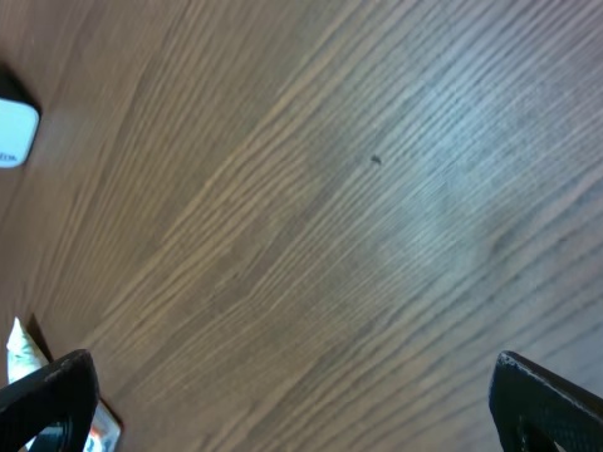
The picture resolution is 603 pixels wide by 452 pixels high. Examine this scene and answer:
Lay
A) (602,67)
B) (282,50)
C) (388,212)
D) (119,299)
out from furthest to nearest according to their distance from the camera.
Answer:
(119,299) → (282,50) → (388,212) → (602,67)

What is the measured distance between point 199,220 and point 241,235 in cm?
4.7

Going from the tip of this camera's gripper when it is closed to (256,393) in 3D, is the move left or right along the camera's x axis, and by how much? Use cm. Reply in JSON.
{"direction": "left", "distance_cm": 3.4}

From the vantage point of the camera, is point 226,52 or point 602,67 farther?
point 226,52

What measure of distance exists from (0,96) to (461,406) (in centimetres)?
50.4

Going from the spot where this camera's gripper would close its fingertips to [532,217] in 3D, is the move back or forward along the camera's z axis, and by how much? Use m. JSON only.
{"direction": "forward", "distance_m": 0.121}

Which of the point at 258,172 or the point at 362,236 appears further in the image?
the point at 258,172

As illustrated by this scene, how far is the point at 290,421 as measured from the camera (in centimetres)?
31.8

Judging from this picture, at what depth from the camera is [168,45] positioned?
0.333m

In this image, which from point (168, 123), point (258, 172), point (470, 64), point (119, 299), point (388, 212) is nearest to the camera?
point (470, 64)

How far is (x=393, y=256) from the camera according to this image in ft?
0.845

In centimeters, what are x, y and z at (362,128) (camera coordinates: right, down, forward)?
(3.8, -6.1, 25.7)

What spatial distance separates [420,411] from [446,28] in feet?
0.758

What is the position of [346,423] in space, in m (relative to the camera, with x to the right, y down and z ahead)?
(0.032, 0.142, 0.292)

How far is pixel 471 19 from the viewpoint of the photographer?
218 millimetres

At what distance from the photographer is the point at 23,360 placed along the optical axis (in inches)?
18.92

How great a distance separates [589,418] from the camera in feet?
0.216

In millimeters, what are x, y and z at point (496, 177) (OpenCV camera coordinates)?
(105, -26, 222)

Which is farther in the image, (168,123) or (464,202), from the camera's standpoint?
(168,123)

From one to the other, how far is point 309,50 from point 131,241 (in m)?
0.248

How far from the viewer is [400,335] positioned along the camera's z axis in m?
0.263

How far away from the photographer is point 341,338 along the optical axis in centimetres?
28.5

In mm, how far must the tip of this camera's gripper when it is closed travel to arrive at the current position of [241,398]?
276

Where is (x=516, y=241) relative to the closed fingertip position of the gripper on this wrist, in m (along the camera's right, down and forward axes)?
(0.118, -0.026, 0.126)

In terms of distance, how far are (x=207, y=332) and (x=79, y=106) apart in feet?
0.869

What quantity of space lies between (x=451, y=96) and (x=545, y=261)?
102mm

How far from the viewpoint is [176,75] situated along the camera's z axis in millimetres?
334
